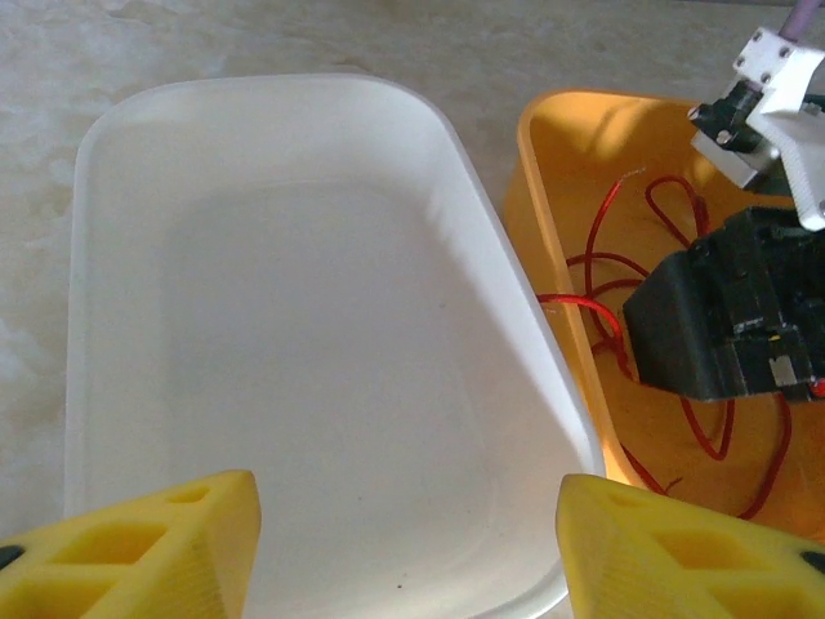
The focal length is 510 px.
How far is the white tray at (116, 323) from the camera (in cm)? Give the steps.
Physical span ≈ 16.6 cm
Edges: (67, 346), (556, 346)
Span in the image = 556 - 67 = 489 px
Depth = focal length × physical span / span in the image = 510 × 16.6 / 489 = 17.3 cm
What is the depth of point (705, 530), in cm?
7.1
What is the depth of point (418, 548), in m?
0.205
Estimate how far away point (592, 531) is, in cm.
7.9
